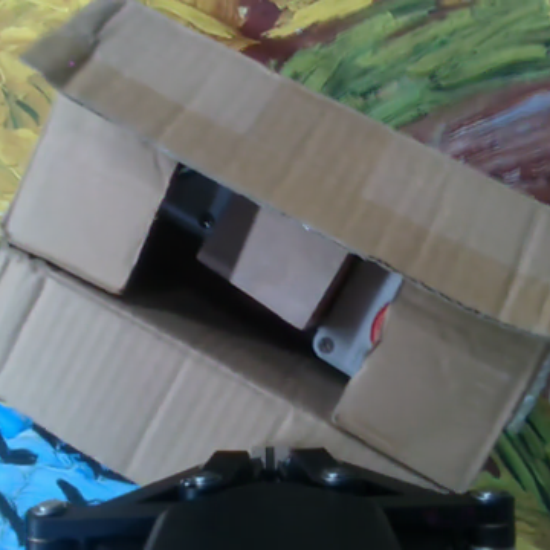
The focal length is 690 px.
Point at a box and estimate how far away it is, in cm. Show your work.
Position in the image: (153, 379)
Opposite edges: (21, 185), (502, 423)
Size in the image = sqrt((502 - 21)^2 + (423 - 185)^2) = 537 px
Real size ≈ 20.4 cm
Depth = focal length * real size / size in the image = 690 * 20.4 / 537 = 26.2 cm
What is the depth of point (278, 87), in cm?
25.6
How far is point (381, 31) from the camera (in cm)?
39.3
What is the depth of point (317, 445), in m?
0.254
